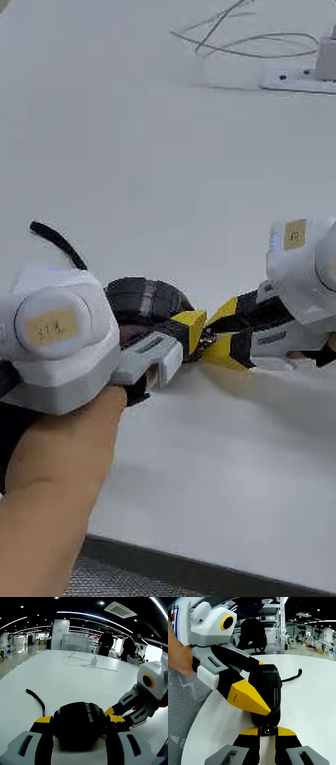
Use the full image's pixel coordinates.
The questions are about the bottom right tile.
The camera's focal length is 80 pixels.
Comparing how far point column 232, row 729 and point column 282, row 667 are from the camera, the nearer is point column 232, row 729.
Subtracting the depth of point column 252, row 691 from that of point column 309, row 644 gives 3152 mm.
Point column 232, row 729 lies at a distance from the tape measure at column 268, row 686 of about 101 mm.
